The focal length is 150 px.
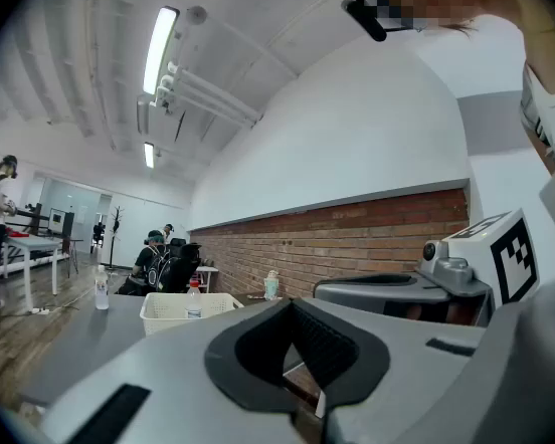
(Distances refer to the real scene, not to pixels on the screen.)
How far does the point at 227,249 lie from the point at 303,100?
1990mm

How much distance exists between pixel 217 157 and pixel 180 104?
1369 millimetres

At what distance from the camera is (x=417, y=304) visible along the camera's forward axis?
73mm

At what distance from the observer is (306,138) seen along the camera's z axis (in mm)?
1082

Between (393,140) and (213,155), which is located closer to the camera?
(393,140)

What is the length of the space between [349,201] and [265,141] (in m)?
1.228

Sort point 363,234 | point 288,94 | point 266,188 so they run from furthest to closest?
point 288,94
point 266,188
point 363,234

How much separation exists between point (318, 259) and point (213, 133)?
303.0 centimetres

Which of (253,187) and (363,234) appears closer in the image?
(363,234)

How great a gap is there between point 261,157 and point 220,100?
100.3 centimetres

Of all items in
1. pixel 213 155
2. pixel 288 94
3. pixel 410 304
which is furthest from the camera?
pixel 213 155

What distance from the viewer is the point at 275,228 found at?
4.409 feet

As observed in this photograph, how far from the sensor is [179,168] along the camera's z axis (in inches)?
160.99

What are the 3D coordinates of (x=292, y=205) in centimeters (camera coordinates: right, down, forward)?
(10.1, -11.7, 105.3)

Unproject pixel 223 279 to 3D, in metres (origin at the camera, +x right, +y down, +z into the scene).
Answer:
(-0.756, 0.803, 1.996)

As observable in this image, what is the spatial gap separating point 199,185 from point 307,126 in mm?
3941

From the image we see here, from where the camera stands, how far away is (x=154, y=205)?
4080mm

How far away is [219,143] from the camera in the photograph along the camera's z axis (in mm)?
2922

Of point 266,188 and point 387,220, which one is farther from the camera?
point 266,188

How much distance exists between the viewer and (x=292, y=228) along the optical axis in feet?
3.913

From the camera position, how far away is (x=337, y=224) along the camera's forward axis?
90.0 centimetres

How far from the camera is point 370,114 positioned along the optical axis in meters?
0.699

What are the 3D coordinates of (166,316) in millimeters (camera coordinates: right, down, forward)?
(-487, 407, 517)
